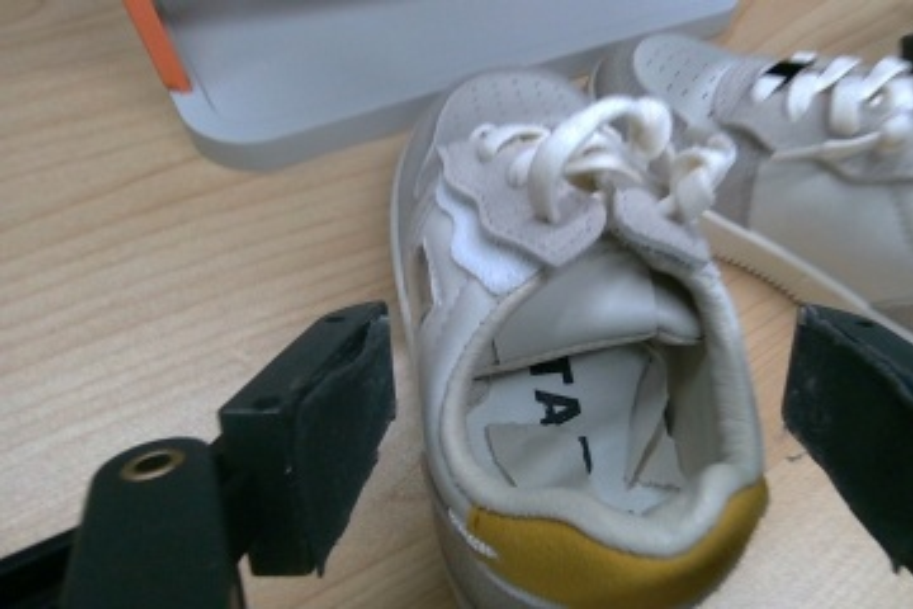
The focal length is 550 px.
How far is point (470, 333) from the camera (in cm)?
9.6
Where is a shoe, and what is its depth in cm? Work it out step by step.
Pixel: (893, 209)
Opposite edges: (790, 293), (892, 58)
Apparent size = sqrt((892 - 790)^2 + (293 - 58)^2) = 256 px
True size ≈ 7.1 cm
Depth = focal length * true size / apparent size = 550 * 7.1 / 256 = 15.3 cm
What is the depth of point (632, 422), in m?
0.126
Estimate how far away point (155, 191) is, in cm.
16.7
